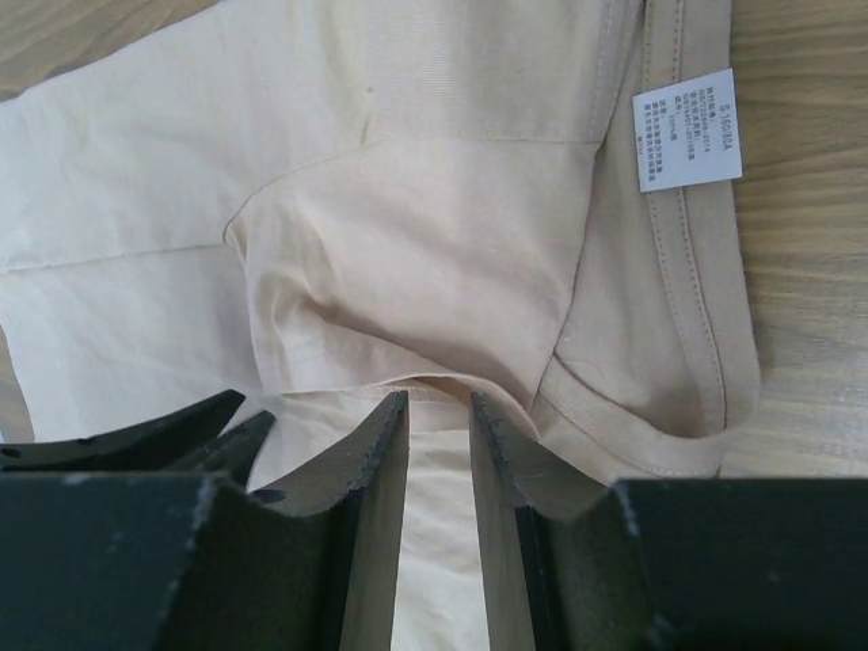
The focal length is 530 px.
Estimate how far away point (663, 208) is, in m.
0.188
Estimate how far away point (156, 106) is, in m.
0.321
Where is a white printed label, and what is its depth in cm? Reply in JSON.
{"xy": [691, 132], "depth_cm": 17.4}
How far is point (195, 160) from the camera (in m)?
0.314
